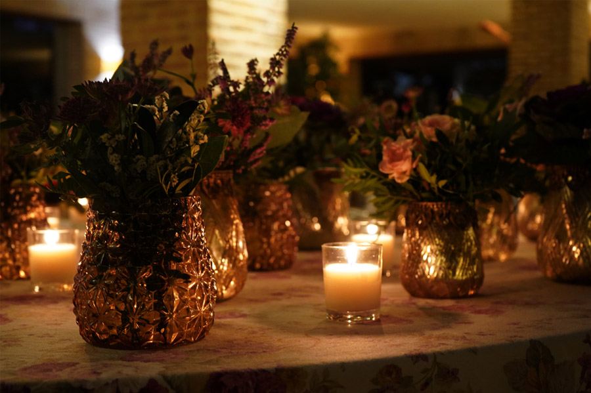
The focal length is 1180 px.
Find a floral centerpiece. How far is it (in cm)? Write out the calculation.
Location: (249, 168)
Edges: (234, 294), (251, 60)
Span in the image = sqrt((251 - 234)**2 + (294 - 60)**2) = 235 px
Physical span ~ 22.7 cm
Depth = focal length * physical span / span in the image = 1180 * 22.7 / 235 = 114.0 cm
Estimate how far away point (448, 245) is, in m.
1.136
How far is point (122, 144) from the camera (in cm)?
92.0
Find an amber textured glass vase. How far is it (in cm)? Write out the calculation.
Location: (146, 277)
Edges: (111, 347), (184, 197)
Span in the image = sqrt((184 - 111)**2 + (347 - 197)**2) = 167 px
Physical span ~ 13.2 cm
Depth = focal length * physical span / span in the image = 1180 * 13.2 / 167 = 93.3 cm
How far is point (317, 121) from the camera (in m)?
1.467
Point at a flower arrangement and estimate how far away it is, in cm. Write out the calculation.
Location: (439, 156)
Edges: (343, 181), (518, 127)
Span in the image = sqrt((518 - 343)**2 + (181 - 127)**2) = 183 px
Physical span ~ 17.8 cm
Depth = focal length * physical span / span in the image = 1180 * 17.8 / 183 = 114.8 cm
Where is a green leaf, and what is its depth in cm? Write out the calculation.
Location: (282, 128)
Edges: (253, 144), (308, 112)
Span in the image = sqrt((308 - 253)**2 + (144 - 112)**2) = 64 px
Physical span ~ 6.4 cm
Depth = focal length * physical span / span in the image = 1180 * 6.4 / 64 = 118.0 cm
